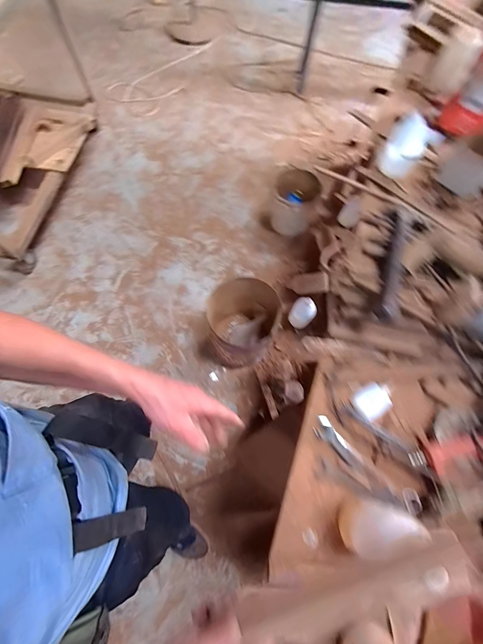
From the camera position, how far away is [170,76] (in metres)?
2.12

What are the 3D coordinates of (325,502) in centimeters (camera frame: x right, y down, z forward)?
(16.3, 35.1, 55.8)

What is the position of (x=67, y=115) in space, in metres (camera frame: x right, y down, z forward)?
(-0.977, -1.159, 1.609)

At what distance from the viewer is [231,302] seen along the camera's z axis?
125.0 cm

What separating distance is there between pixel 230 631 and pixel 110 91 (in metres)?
2.70

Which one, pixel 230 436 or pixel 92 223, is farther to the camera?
pixel 92 223

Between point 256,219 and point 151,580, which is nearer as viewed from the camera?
point 151,580

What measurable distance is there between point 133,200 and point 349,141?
1343 millimetres

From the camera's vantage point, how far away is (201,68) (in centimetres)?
219.3

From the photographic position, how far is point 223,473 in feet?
3.75

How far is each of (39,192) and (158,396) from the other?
5.667 feet

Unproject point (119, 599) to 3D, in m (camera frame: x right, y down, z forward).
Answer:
(-0.243, 0.552, 0.569)

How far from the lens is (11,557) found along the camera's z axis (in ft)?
0.69

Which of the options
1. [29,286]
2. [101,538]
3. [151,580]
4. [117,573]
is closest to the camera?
[101,538]

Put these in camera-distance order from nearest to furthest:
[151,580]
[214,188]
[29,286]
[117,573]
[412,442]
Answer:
[117,573], [412,442], [151,580], [29,286], [214,188]

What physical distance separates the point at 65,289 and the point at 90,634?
1337 mm

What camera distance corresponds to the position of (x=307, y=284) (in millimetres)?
1457

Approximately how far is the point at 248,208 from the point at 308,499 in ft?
4.89

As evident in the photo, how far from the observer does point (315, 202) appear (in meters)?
1.48

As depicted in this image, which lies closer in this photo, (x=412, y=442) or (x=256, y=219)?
(x=412, y=442)

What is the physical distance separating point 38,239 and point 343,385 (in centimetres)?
161.0

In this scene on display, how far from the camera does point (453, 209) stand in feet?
2.67

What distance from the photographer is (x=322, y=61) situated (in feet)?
6.69
